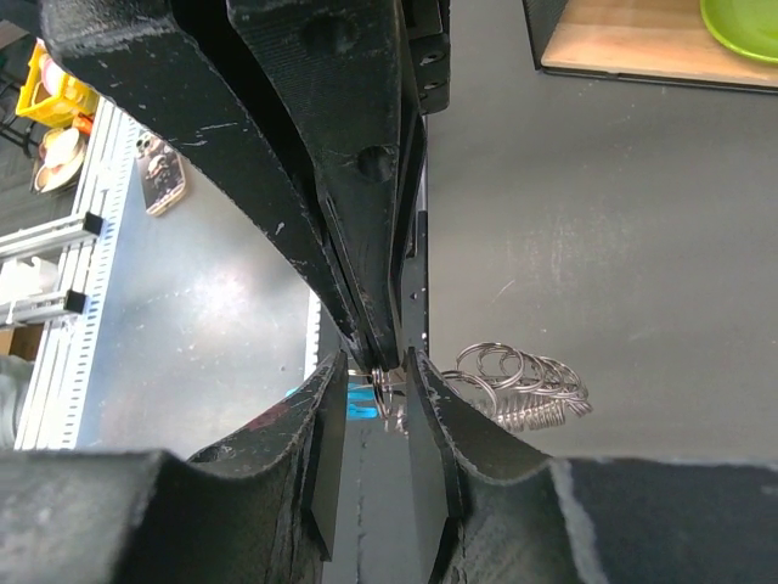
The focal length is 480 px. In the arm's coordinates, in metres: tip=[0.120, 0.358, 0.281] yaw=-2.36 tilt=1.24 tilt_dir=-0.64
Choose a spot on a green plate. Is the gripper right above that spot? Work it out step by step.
Green plate: at (744, 24)
Spot straight below the gripper: (377, 360)
Error right in the picture ≈ 0.210 m
Error up in the picture ≈ 0.292 m
Picture right, in the arm's axes = (cos(yaw), sin(yaw)) = (cos(-2.36), sin(-2.36)) = (-0.710, -0.704)
Picture up, in the arm's axes = (-sin(yaw), cos(yaw)) = (0.704, -0.710)
Move = error right · picture right + error up · picture up = 0.210 · (-0.710, -0.704) + 0.292 · (0.704, -0.710) = (0.056, -0.355) m
New position = tip + move = (0.120, 0.358) + (0.056, -0.355) = (0.176, 0.003) m
Length of the move = √(0.056² + (-0.355)²) = 0.359 m
Lined up (within 0.02 m)? 0.359 ≥ 0.02, so no
